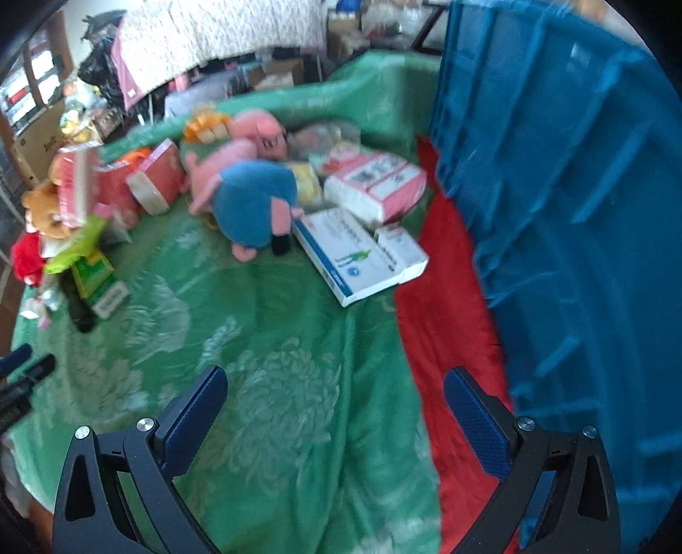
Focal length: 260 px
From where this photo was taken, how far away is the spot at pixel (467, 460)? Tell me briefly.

The spot at pixel (467, 460) sits about 18.9 cm away.

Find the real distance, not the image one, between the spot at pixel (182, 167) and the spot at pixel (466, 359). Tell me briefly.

About 51.3 cm apart.

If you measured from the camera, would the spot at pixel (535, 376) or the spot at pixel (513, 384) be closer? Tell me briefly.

The closer one is the spot at pixel (535, 376).

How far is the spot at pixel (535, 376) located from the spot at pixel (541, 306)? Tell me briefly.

It's about 6.2 cm.

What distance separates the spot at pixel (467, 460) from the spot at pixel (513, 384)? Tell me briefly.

It's about 8.5 cm.

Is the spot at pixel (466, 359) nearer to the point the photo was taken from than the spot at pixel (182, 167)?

Yes

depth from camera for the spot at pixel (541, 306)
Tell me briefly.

About 17.1 cm from the camera.

